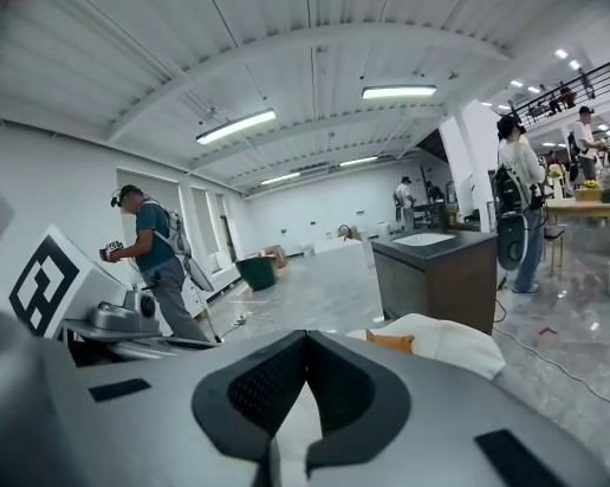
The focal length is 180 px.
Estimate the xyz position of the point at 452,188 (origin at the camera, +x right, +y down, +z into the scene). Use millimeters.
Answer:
(3892, -1456, 3805)

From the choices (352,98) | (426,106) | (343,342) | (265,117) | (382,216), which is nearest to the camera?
(343,342)

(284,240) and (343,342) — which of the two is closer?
(343,342)

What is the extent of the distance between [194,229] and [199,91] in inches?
102.38

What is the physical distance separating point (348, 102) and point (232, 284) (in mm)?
4539

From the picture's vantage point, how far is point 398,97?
2438 millimetres

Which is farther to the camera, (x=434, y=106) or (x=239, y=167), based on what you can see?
(x=239, y=167)

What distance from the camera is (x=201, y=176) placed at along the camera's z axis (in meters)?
3.70

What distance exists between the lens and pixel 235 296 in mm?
3351

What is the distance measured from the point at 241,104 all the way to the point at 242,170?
8.234 feet

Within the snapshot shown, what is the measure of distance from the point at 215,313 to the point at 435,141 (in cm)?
647.0

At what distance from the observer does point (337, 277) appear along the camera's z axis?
2704 mm

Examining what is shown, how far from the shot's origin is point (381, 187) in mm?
4481

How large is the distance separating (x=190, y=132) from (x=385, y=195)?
15.106ft

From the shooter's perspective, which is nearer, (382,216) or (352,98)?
(352,98)

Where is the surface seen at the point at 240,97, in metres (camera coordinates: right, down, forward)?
(-0.872, -1.952, 1.922)

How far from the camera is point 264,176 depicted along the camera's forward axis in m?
4.62

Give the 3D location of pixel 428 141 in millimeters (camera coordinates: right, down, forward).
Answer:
(3396, -2825, 3919)

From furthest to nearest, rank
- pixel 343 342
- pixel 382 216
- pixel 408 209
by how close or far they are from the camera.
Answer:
pixel 382 216, pixel 408 209, pixel 343 342

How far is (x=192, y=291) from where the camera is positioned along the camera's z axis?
2335 mm

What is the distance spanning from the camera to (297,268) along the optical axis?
4436mm

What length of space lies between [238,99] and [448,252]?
282.2 centimetres

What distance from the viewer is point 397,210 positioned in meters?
4.38
